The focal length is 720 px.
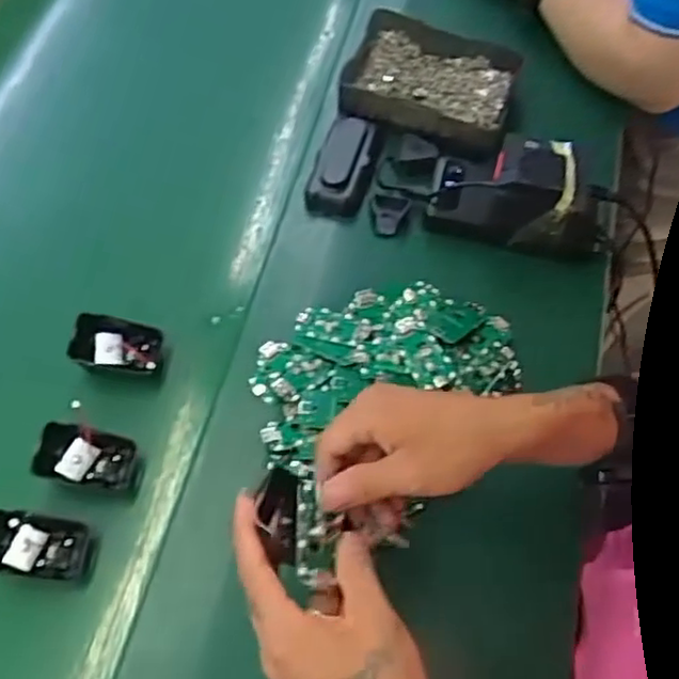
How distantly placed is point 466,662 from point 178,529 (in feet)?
0.771

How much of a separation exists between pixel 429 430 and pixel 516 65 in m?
0.465

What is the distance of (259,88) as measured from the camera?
1.397m

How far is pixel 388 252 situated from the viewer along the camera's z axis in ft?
2.236

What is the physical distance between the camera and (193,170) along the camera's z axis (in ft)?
4.710

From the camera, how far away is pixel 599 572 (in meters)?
0.470

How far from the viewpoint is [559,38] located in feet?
2.514

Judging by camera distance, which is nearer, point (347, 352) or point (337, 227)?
point (347, 352)

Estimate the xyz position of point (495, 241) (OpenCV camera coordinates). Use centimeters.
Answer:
(14.3, -8.9, 66.1)

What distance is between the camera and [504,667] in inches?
21.22

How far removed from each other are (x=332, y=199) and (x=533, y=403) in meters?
0.307

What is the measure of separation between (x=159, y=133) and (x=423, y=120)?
77.2 cm

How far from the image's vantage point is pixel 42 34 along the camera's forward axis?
0.994 metres

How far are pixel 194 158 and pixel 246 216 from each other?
7.35 inches

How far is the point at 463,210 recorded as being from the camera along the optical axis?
0.643 metres

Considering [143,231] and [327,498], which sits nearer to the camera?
[327,498]

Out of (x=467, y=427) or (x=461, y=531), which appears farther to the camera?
(x=461, y=531)

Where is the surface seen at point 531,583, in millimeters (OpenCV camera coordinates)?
(147, 187, 554)

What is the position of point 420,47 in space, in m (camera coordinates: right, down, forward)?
(0.083, -0.302, 0.748)

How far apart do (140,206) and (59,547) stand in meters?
0.995

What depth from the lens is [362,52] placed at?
721 mm

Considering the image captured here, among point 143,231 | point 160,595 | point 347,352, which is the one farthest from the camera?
point 143,231

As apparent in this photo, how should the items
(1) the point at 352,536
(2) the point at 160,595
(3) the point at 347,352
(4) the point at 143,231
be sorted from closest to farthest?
(1) the point at 352,536
(2) the point at 160,595
(3) the point at 347,352
(4) the point at 143,231
